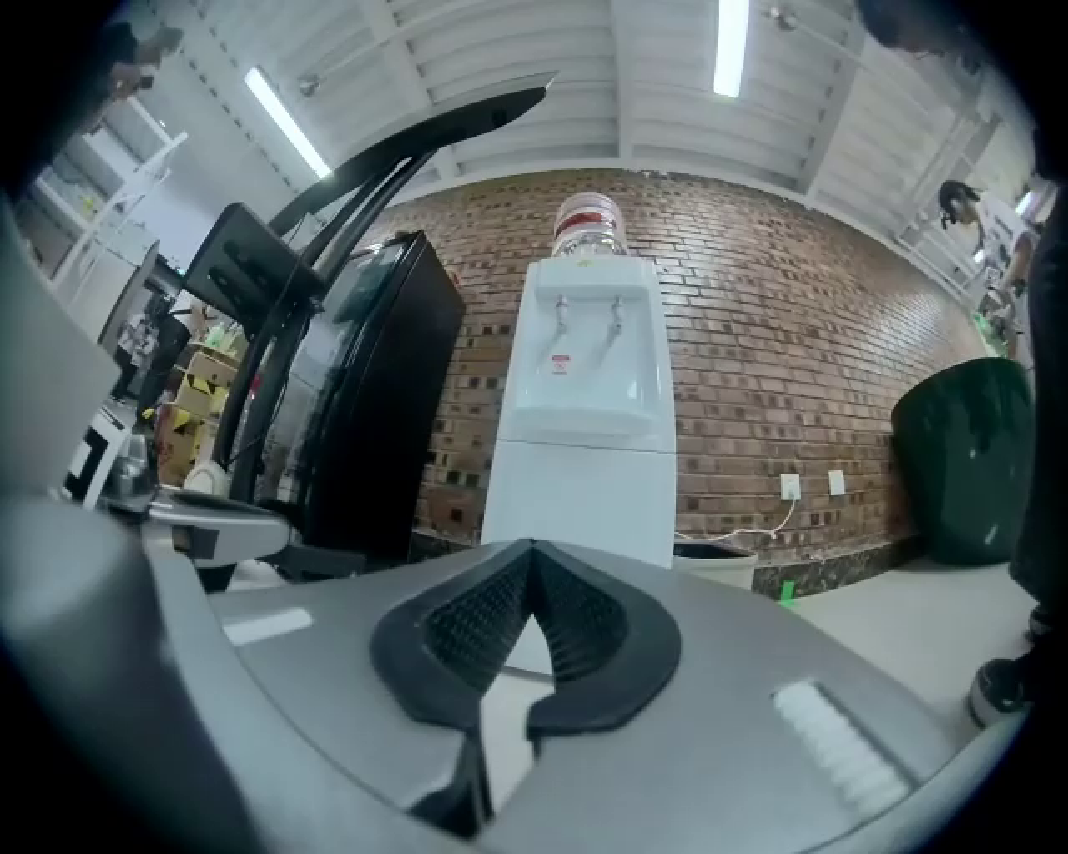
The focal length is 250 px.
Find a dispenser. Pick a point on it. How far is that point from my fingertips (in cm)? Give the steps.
Where the fingertips would meet: at (519, 541), depth ≈ 10.7 cm
Dispenser: at (586, 416), depth ≈ 37.9 cm
Forward = object depth - fingertip depth = 37.9 - 10.7 = 27.2 cm
Right of the fingertips ≈ 8.5 cm
Down from the fingertips ≈ -6.3 cm
Distance = √(forward² + right² + down²) = √(27.2² + 8.5² + (-6.3)²) = 29.2 cm
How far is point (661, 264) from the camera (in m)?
0.924
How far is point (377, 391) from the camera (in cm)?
58.7
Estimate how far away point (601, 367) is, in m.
0.452
